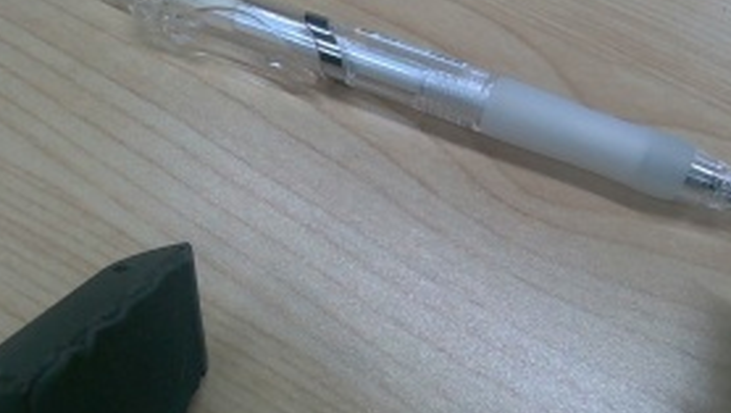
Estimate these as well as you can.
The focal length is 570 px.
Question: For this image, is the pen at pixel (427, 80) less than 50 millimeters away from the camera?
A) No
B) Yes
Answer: A) No

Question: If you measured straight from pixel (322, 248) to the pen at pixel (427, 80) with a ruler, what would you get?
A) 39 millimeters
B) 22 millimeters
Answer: A) 39 millimeters

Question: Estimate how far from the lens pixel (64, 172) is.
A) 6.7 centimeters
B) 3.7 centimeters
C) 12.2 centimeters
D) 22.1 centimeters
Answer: C) 12.2 centimeters

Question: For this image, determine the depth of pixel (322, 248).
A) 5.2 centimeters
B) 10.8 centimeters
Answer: B) 10.8 centimeters

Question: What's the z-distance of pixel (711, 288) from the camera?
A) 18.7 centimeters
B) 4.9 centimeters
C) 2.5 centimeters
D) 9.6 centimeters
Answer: D) 9.6 centimeters

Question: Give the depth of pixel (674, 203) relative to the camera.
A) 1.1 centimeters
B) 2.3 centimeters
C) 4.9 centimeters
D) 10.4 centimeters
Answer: D) 10.4 centimeters

